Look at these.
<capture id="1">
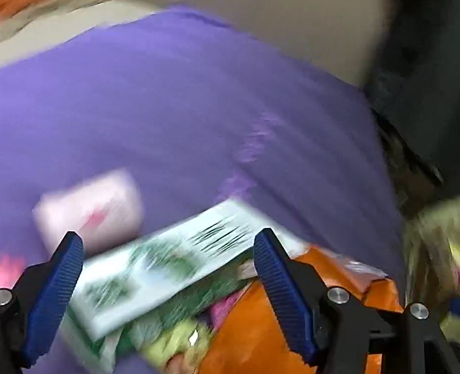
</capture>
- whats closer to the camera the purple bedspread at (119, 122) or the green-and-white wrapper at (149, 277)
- the green-and-white wrapper
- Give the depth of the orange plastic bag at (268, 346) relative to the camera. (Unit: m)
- 0.153 m
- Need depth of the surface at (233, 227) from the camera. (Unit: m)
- 0.213 m
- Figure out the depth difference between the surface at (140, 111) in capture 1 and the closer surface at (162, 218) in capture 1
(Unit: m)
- 0.099 m
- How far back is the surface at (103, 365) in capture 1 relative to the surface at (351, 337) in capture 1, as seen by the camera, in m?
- 0.063 m
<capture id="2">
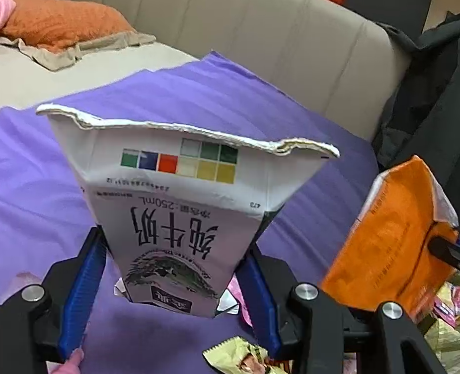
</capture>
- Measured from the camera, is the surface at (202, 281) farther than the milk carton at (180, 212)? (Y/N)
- Y
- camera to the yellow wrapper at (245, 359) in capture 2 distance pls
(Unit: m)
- 0.226 m
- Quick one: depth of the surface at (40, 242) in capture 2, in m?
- 0.240 m
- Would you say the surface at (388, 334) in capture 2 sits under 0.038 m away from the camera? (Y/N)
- N
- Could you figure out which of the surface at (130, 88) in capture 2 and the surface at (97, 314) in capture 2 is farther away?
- the surface at (130, 88) in capture 2
